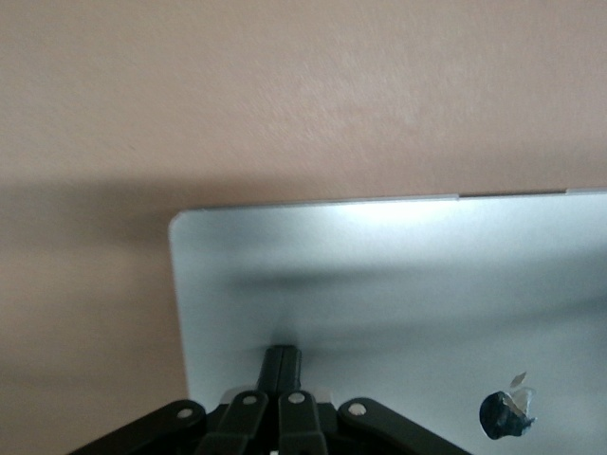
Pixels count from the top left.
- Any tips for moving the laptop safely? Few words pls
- Grip gently, avoid scratching or bending it.
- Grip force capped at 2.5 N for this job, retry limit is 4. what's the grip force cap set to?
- 2.5 N
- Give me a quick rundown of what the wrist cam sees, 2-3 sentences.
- A silver laptop with an Apple logo lies on a plain, light brown surface, running out of frame on the right. The black gripper is at the bottom edge, in front of the laptop. The image is a bit soft, and there's a shadow on the surface to the left.
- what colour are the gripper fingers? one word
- Black
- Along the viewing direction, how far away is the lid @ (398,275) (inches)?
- About 6.6 inches
